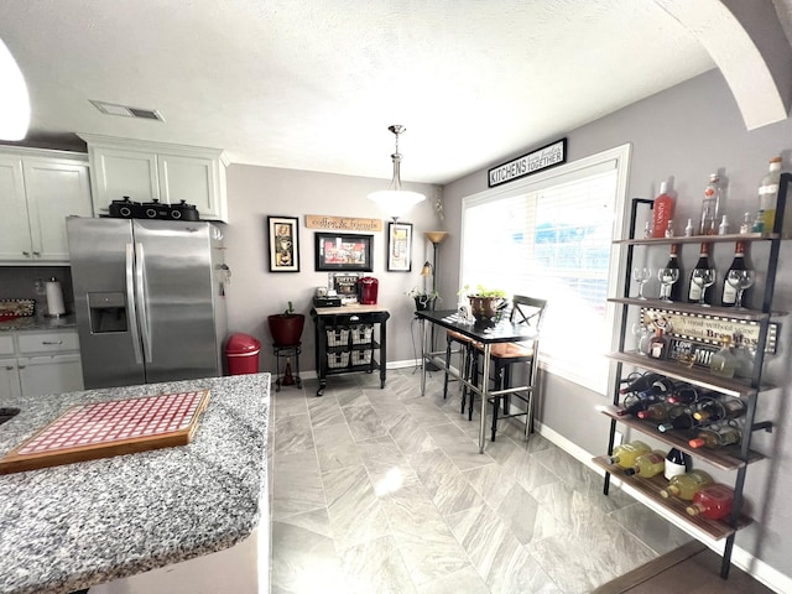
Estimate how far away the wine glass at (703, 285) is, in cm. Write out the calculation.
Edge pixels: (704, 269), (704, 305)
Physical size ≈ 17.9 cm
Size in pixels = 305 - 269 = 36 px
Focal length ≈ 330 px
Distance = focal length · physical size / size in pixels = 330 · 17.9 / 36 = 164.1 cm
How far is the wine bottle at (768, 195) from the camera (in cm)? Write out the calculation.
Edge pixels: (774, 157), (763, 233)
Physical size ≈ 32.7 cm
Size in pixels = √((774 - 763)² + (233 - 157)²) = 77 px
Distance = focal length · physical size / size in pixels = 330 · 32.7 / 77 = 140.1 cm
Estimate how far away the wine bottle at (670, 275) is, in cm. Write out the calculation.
Edge pixels: (672, 244), (672, 300)
Physical size ≈ 31.1 cm
Size in pixels = 300 - 244 = 56 px
Distance = focal length · physical size / size in pixels = 330 · 31.1 / 56 = 183.3 cm
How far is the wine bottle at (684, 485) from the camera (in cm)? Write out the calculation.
Edge pixels: (666, 498), (700, 469)
Physical size ≈ 22.9 cm
Size in pixels = √((700 - 666)² + (498 - 469)²) = 45 px
Distance = focal length · physical size / size in pixels = 330 · 22.9 / 45 = 167.9 cm
